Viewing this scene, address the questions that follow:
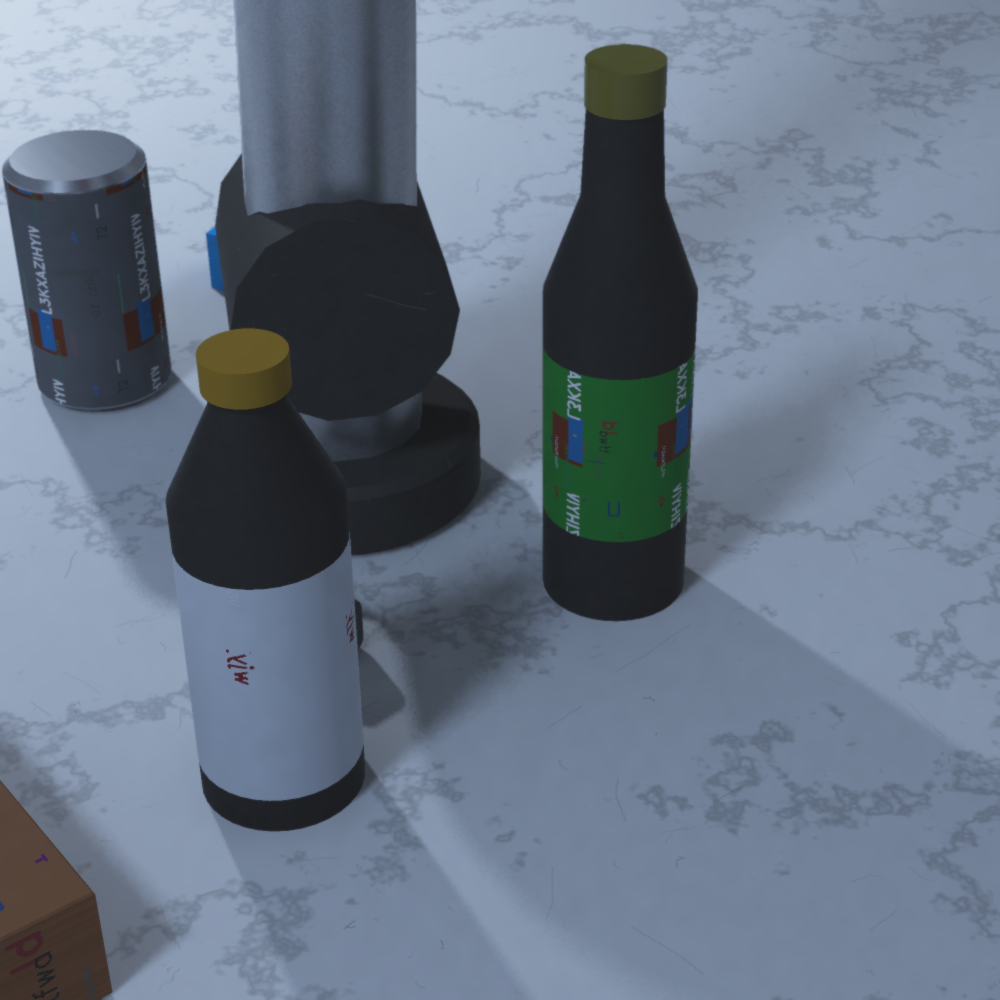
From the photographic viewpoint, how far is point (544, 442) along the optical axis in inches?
31.04

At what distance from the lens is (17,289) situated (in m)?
1.061

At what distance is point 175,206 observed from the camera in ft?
3.757

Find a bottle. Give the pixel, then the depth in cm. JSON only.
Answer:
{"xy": [618, 360], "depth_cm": 74.0}

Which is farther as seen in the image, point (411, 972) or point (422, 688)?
point (422, 688)

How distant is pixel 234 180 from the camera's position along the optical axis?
0.845 metres

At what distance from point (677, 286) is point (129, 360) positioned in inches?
12.48

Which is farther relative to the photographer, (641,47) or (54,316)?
(54,316)

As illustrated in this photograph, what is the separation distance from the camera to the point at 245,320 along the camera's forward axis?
30.95 inches

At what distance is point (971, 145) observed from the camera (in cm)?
120.4

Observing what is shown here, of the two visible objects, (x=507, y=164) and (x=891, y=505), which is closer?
(x=891, y=505)

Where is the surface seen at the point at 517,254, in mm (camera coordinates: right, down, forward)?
(10, -136, 1088)

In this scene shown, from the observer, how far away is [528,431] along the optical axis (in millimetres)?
933

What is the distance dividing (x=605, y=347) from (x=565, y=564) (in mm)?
107

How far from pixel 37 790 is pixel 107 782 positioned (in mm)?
26

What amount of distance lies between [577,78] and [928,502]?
527 millimetres

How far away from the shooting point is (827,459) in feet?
2.984

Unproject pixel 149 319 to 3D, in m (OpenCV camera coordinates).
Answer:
(-0.168, -0.086, 0.939)
